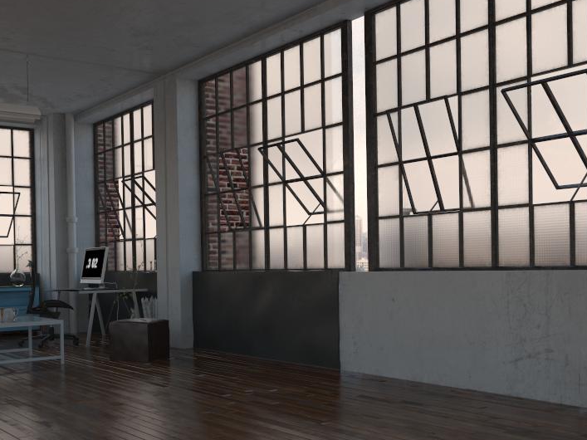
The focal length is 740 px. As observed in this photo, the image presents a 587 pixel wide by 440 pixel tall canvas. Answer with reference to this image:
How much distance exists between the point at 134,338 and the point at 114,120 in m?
4.36

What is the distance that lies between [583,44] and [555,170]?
34.5 inches

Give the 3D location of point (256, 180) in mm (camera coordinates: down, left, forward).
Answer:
(-420, 403, 7932)

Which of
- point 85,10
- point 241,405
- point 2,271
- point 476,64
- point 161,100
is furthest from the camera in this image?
point 2,271

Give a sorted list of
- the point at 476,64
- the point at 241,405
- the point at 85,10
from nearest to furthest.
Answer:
the point at 241,405 → the point at 476,64 → the point at 85,10

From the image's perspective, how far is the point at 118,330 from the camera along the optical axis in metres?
7.45

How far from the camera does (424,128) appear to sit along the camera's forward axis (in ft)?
19.8

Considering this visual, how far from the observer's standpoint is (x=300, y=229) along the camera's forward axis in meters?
7.33

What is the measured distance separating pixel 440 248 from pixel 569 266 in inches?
44.3

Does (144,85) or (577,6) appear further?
(144,85)

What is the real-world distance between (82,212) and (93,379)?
5.27 m

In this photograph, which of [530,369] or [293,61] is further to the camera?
[293,61]

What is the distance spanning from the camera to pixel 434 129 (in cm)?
596

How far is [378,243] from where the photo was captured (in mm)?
6502

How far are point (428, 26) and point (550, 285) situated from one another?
2.36m

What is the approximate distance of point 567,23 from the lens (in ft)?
17.0

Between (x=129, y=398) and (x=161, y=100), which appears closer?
(x=129, y=398)

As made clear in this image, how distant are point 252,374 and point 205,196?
2.91m

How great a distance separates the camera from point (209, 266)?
8622mm

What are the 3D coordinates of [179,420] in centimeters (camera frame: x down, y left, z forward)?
(124, 70, 446)

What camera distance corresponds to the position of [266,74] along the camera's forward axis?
784 centimetres

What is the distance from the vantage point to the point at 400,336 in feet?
19.9

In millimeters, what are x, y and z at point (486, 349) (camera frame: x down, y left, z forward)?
(951, -1404, 5421)
